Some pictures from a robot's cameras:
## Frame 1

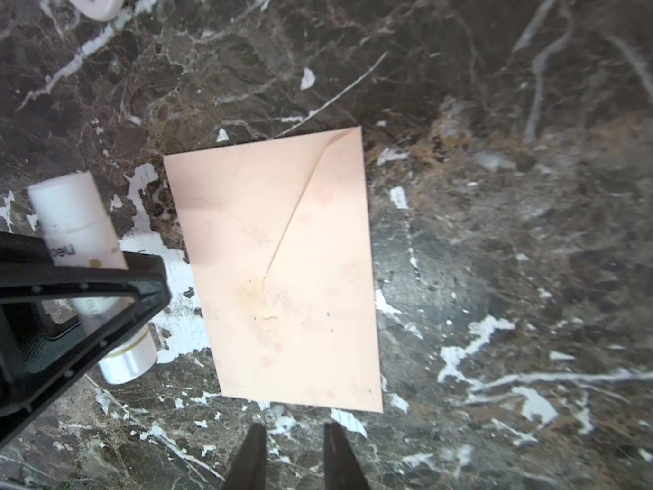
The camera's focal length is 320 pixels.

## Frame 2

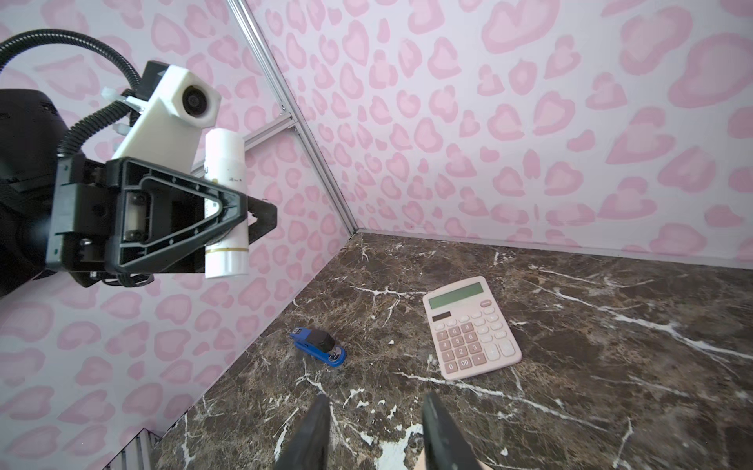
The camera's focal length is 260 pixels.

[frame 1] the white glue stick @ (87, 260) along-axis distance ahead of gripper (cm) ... 5.3
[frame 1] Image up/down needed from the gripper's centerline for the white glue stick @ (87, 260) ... up
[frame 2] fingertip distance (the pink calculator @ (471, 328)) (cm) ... 38.4
